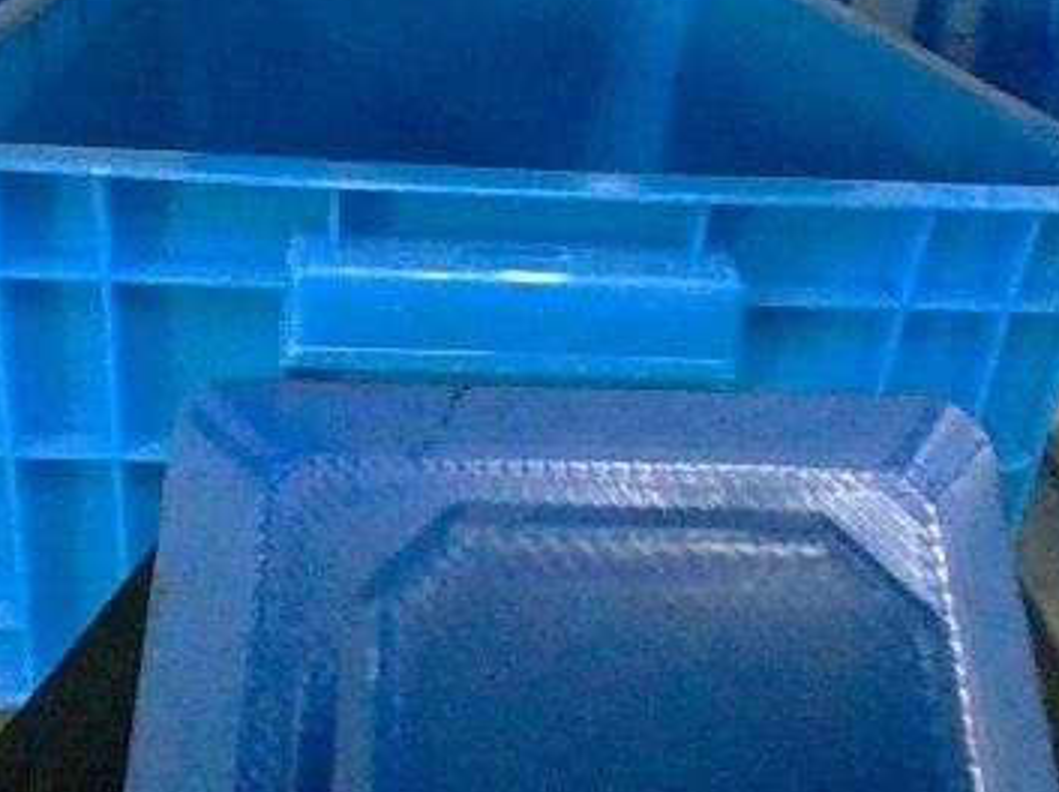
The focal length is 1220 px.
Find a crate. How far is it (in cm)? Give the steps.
Pixel: (409, 577)
Endpoints: (145, 658), (1030, 658)
Size in pixels = 1030 - 145 = 885 px
Actual size ~ 4.7 cm
Depth = focal length * actual size / size in pixels = 1220 * 4.7 / 885 = 6.5 cm
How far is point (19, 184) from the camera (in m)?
0.267
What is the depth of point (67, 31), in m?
0.448
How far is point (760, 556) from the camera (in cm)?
6.6
